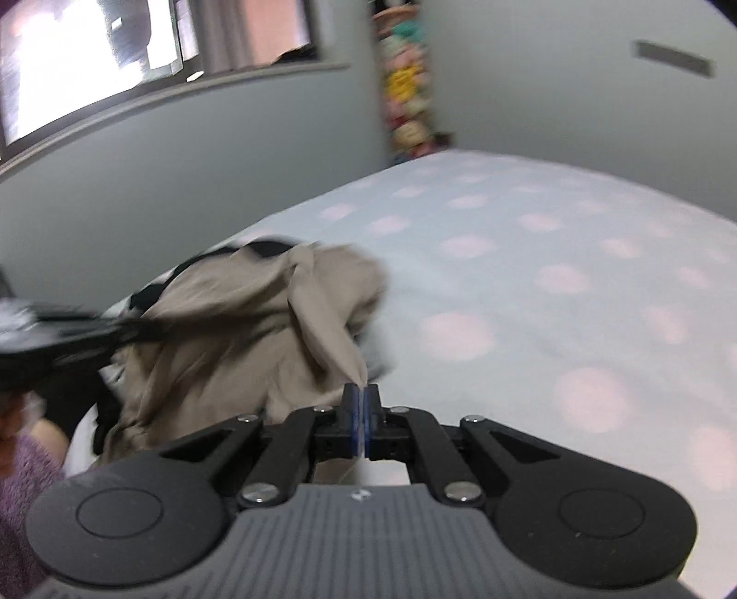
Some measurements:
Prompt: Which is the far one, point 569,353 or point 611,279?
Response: Point 611,279

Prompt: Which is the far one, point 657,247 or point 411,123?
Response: Point 411,123

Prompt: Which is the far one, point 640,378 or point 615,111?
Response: Point 615,111

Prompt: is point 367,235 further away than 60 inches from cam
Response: No

